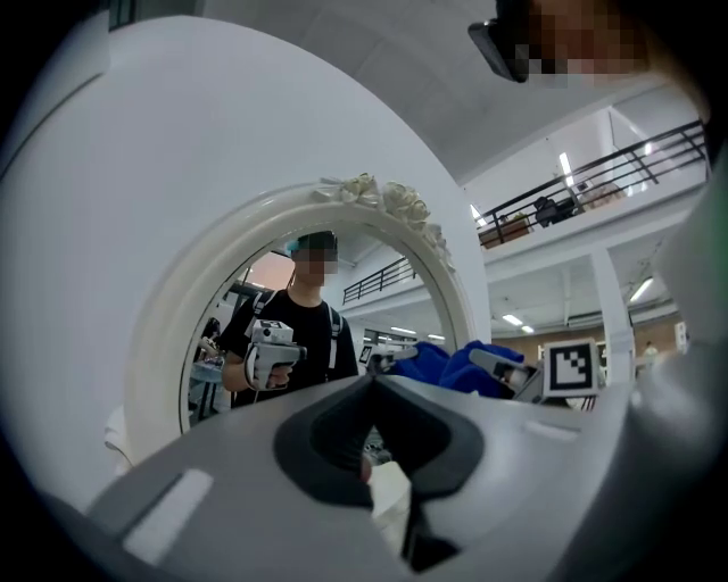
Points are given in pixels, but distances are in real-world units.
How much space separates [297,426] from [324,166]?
12.31 inches

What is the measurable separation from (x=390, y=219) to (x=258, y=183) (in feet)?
0.651

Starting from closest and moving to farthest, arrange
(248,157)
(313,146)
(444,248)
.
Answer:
(248,157) < (313,146) < (444,248)

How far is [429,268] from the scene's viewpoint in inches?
13.25

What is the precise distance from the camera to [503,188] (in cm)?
318.1

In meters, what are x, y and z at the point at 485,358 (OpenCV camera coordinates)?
(0.179, 0.104, 0.226)

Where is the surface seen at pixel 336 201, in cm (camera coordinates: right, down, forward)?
(-4.4, -12.0, 21.1)

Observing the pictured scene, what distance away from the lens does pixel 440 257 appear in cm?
31.8

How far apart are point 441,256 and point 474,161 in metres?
4.198

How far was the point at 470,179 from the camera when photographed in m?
3.019

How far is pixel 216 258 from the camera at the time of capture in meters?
0.125

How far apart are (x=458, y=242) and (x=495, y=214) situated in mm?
2970

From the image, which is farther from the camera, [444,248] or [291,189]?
[444,248]

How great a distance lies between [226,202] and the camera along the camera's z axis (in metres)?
0.142

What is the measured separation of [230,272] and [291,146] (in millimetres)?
219

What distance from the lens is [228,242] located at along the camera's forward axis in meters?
0.132

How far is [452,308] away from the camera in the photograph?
0.342 m

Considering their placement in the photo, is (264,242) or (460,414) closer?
(460,414)

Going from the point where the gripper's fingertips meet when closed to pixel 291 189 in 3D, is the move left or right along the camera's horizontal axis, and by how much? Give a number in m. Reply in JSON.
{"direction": "left", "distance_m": 0.102}

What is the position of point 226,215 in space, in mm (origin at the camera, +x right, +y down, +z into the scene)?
(-145, -78, 137)

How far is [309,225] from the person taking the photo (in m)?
0.203

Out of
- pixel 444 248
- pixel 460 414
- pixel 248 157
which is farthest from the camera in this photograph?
pixel 444 248

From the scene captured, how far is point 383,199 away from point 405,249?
10.7 centimetres

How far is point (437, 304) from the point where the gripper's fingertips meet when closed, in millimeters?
289

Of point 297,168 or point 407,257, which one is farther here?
point 407,257

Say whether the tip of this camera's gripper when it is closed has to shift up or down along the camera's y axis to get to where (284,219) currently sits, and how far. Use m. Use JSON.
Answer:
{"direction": "up", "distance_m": 0.134}

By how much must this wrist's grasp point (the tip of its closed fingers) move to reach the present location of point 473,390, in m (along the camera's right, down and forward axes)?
(0.154, 0.100, 0.110)
